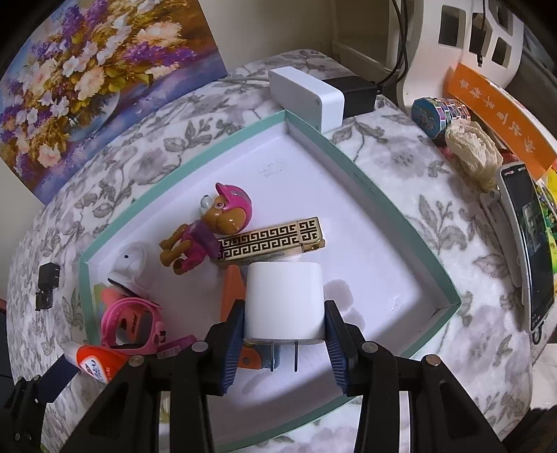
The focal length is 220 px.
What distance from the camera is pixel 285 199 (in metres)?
0.188

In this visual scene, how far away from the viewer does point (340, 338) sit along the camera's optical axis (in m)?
0.077

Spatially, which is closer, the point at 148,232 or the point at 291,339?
the point at 291,339

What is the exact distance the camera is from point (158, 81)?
0.294 m

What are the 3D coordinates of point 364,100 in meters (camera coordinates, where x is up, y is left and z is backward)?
(0.151, -0.099, -0.213)

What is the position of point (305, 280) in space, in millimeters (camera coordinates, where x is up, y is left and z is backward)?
(-27, -14, -108)

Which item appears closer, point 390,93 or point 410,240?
point 410,240

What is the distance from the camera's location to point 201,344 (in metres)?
0.073

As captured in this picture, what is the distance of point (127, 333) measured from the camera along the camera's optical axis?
0.450 feet

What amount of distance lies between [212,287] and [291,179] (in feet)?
0.382

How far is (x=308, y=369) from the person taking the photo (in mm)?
126

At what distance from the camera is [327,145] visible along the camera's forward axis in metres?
0.179

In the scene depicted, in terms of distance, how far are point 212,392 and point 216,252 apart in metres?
0.100

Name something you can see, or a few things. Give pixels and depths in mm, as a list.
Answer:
- gold patterned bar (274, 239): 156 mm
- white plug adapter (283, 303): 101 mm

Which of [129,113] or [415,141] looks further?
[129,113]

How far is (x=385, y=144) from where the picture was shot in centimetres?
20.3

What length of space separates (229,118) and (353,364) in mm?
291

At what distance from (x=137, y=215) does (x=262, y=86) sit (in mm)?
254
